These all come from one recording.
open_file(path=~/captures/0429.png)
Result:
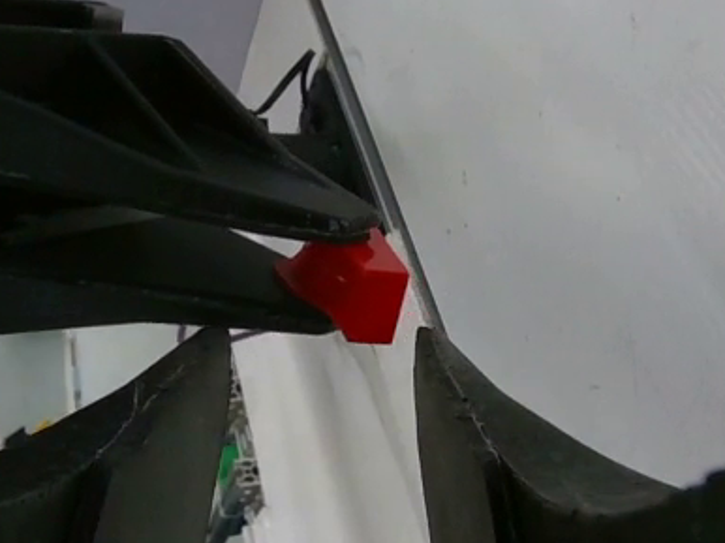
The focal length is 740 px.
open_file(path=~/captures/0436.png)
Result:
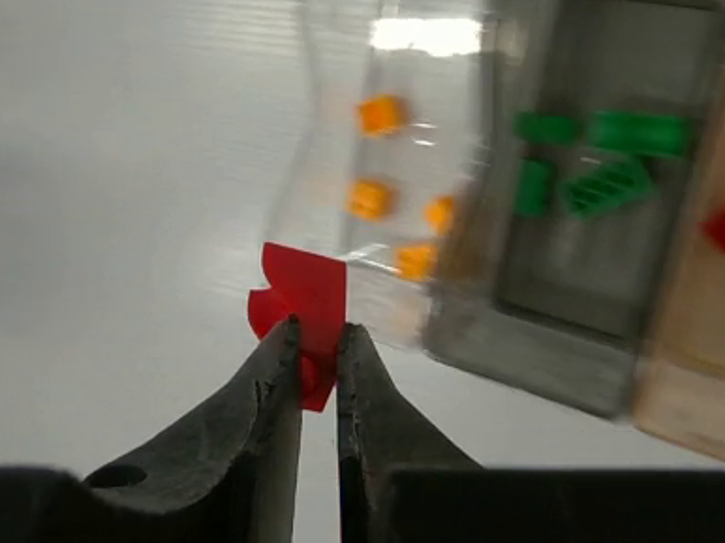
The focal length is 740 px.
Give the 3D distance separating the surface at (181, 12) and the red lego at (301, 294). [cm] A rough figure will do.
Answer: They're about 29 cm apart.
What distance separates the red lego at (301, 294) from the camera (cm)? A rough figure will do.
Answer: It's 15 cm away.
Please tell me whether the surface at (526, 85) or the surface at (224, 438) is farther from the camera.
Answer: It would be the surface at (526, 85).
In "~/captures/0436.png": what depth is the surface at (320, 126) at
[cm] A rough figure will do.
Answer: It's 37 cm away.
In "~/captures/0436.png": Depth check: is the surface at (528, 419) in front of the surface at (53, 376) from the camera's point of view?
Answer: Yes.
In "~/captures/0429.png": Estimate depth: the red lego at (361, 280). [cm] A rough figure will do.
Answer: The depth is 14 cm.
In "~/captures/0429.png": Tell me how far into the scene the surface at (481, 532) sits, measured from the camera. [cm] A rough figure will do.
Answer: Roughly 7 cm from the viewpoint.
